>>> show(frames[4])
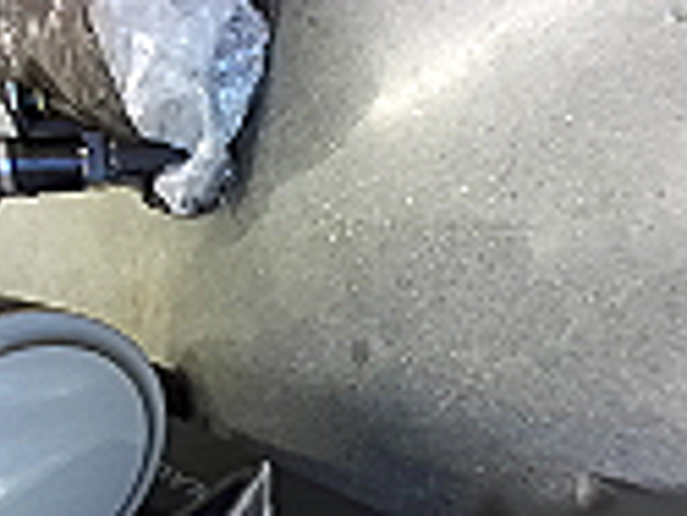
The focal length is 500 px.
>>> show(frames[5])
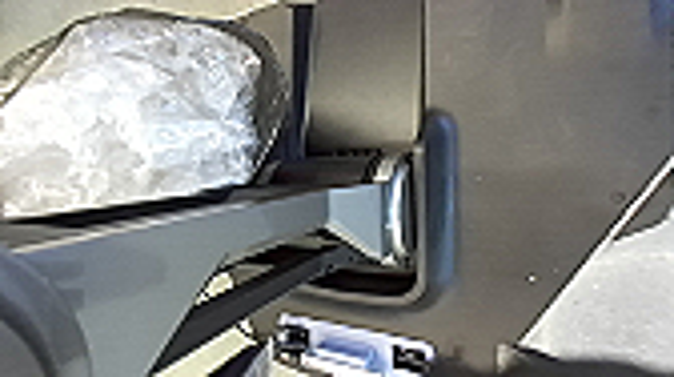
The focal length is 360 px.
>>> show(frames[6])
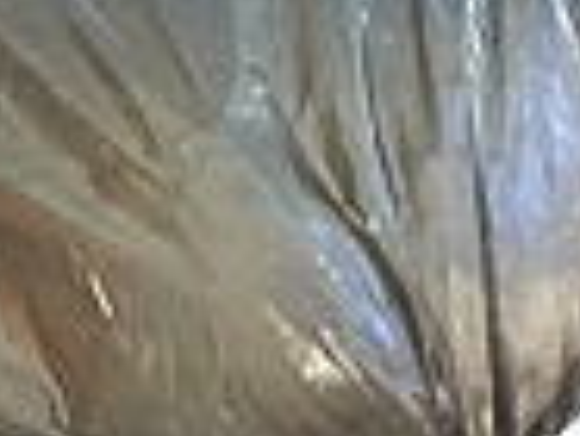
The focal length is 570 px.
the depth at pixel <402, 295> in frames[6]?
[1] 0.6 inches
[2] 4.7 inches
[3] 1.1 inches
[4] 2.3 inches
2
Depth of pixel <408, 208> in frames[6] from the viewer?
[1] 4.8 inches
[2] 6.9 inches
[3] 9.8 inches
1
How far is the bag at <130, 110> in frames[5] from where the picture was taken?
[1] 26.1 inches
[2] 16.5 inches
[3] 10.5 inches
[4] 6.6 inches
3
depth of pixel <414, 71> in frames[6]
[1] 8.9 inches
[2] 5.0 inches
2
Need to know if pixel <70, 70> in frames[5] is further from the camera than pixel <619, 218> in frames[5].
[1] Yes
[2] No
2
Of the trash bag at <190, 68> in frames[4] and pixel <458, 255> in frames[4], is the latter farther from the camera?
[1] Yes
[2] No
2
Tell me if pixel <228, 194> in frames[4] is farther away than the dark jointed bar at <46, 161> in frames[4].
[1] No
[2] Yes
2
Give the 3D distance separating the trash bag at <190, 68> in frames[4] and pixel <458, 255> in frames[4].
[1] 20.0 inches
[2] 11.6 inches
2
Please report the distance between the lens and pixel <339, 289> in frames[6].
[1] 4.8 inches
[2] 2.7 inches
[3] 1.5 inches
1
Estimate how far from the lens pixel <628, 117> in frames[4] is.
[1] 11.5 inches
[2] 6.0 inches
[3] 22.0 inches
1
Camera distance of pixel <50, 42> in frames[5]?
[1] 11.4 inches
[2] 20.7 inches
1
